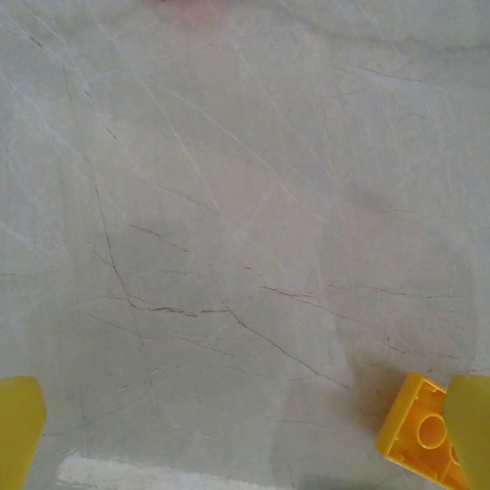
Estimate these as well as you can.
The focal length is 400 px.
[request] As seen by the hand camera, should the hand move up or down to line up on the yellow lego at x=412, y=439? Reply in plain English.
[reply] The gripper should go down.
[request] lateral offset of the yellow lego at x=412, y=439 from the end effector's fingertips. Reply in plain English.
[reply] It's 6.2 cm to the right.
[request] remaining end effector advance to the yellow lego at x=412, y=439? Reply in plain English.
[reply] Something like 3.1 cm.
